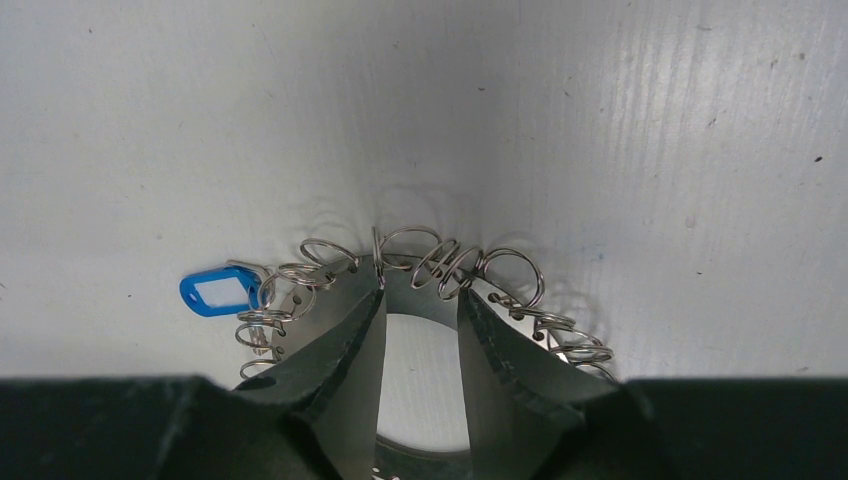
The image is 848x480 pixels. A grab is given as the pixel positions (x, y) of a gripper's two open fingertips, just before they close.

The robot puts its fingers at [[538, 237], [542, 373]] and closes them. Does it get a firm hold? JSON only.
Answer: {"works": true}

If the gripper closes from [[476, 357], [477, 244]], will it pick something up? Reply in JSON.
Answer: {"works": false, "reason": "misses"}

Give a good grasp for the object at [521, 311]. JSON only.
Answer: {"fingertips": [[534, 231], [546, 378]]}

